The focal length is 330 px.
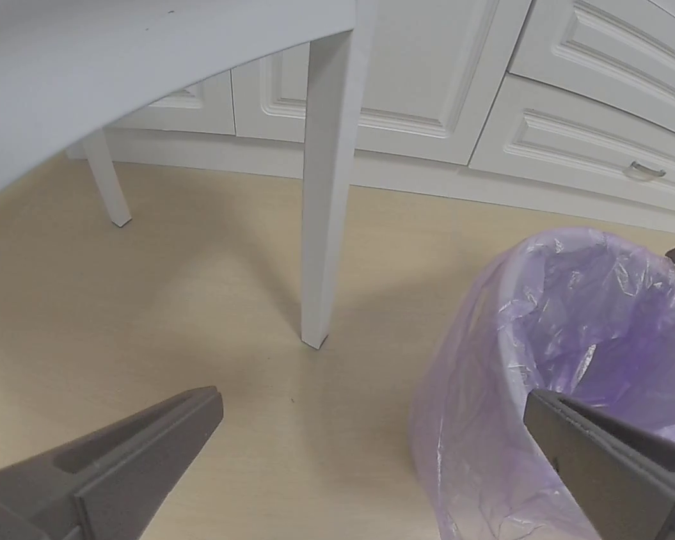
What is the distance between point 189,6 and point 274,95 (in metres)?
0.447

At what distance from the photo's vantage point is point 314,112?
0.172 metres

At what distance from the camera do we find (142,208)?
1.688 ft

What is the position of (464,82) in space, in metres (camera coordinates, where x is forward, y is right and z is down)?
(0.415, 0.184, -0.272)

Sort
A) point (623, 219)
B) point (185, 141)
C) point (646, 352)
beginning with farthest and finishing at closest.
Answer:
point (623, 219)
point (185, 141)
point (646, 352)

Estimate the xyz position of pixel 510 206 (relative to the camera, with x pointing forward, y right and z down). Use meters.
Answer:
(0.614, 0.354, -0.124)

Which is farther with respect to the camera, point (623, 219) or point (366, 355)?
point (623, 219)

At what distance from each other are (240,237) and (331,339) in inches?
8.38

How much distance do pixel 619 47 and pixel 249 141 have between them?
0.617m

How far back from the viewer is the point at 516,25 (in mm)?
333

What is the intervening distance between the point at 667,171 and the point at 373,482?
2.632 ft

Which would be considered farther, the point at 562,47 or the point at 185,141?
the point at 185,141

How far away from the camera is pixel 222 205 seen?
0.538 metres

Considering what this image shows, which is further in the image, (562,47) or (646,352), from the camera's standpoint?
(562,47)

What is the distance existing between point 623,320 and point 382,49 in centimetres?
42.8

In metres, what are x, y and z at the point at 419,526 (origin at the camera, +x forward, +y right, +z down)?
(0.292, 0.078, 0.267)

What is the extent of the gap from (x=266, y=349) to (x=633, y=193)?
782mm

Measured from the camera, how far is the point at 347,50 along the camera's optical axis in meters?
0.137

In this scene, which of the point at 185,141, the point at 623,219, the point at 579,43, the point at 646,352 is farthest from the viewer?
the point at 623,219

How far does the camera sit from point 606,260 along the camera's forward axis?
0.208m

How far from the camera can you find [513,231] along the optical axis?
57.3 centimetres

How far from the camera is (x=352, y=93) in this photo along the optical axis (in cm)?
16.2

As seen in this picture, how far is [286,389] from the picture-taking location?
37.4 centimetres
